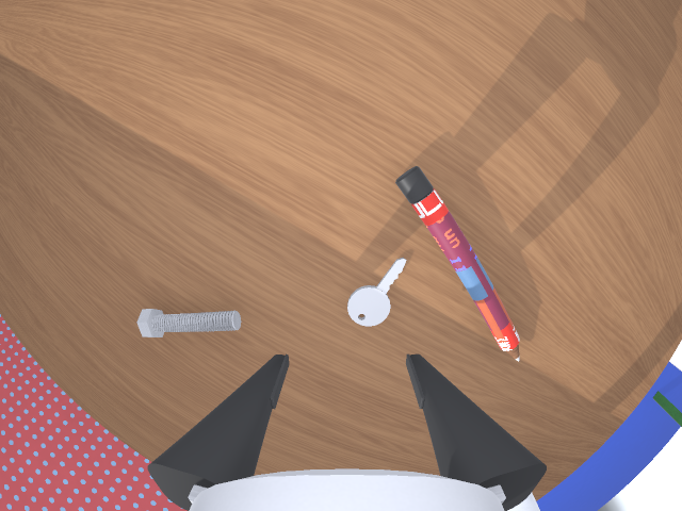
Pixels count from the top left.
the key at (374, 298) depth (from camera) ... 0.156 m
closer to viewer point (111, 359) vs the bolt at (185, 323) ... the bolt at (185, 323)
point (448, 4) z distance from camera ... 0.114 m
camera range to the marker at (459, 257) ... 0.137 m
